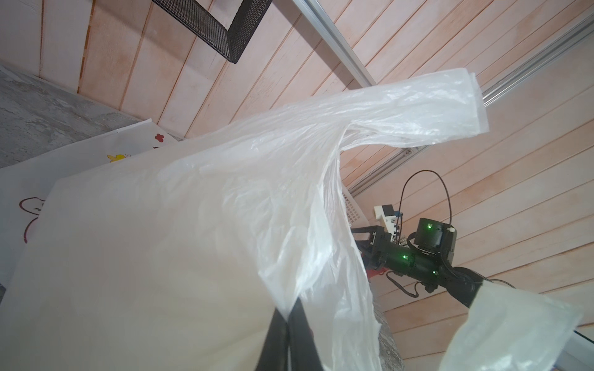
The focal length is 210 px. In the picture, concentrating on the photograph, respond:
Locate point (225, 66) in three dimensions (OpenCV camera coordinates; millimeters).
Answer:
(-141, -244, 439)

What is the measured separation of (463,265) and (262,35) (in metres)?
0.810

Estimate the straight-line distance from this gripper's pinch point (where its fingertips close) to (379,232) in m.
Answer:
0.386

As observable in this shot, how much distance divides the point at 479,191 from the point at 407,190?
0.671ft

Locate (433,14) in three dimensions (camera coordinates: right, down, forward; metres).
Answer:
(0.324, -0.377, 0.476)

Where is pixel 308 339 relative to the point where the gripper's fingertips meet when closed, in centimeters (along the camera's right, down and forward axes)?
(0.5, -0.4, -2.7)

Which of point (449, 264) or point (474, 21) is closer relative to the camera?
point (449, 264)

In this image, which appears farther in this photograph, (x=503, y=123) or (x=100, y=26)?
(x=503, y=123)

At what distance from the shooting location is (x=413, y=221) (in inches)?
29.84

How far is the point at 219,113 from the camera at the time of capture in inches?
20.19

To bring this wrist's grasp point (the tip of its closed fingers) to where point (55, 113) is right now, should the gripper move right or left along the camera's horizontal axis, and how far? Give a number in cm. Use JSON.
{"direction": "left", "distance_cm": 38.2}

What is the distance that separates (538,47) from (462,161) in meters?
0.337

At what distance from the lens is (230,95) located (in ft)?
1.607

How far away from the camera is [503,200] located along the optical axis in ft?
2.008

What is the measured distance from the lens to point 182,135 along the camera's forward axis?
0.526 metres

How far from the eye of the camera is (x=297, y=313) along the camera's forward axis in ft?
0.263

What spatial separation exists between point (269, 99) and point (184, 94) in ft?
0.639

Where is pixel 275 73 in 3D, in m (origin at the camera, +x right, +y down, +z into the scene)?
(-0.039, -0.253, 0.484)

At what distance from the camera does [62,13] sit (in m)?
0.311

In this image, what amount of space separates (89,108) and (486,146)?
3.378 ft

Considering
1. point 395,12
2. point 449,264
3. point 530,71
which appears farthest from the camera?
point 530,71

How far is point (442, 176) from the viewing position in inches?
28.62

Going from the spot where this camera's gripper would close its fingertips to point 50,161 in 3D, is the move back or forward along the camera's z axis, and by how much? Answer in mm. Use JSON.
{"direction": "forward", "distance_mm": 205}

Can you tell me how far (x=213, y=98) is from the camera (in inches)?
19.03

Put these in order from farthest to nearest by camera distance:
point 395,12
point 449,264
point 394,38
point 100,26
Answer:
point 394,38 → point 395,12 → point 449,264 → point 100,26

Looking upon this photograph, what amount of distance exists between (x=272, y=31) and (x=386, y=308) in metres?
0.867

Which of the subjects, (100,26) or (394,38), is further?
(394,38)
